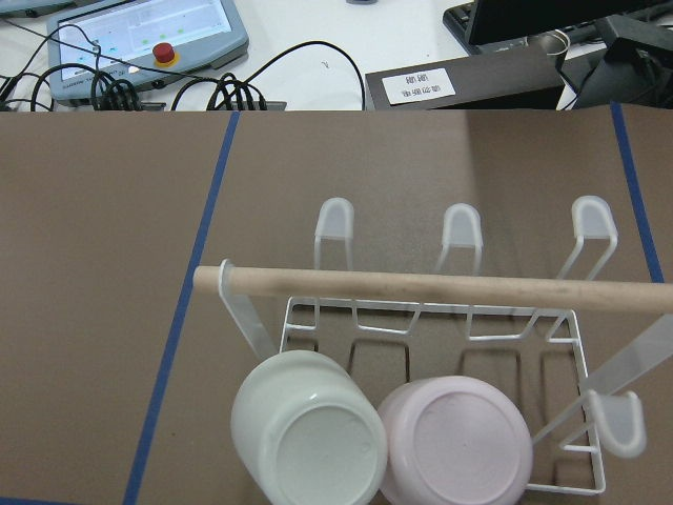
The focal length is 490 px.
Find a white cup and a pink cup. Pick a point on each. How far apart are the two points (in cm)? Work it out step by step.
White cup: at (310, 443), depth ~ 20.3 cm
Pink cup: at (452, 443), depth ~ 20.2 cm
Offset in the image plane ~ 5.9 cm
Depth offset = 20.3 - 20.2 = 0.1 cm
Distance = sqrt(offset in the image plane**2 + depth offset**2) = sqrt(5.9**2 + 0.1**2) = 5.9 cm
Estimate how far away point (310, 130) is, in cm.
51.9
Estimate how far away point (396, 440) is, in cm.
20.3
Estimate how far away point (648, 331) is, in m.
0.269
